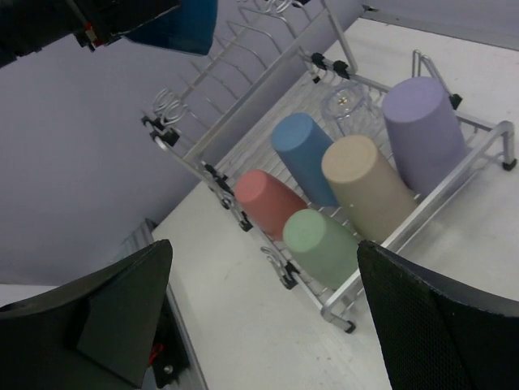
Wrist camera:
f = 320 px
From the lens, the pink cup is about 42 centimeters away.
